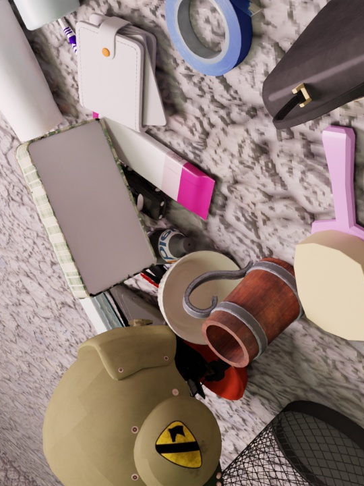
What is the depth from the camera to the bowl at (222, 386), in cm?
92.0
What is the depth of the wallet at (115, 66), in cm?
67.6
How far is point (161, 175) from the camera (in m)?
0.750
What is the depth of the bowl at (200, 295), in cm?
78.6
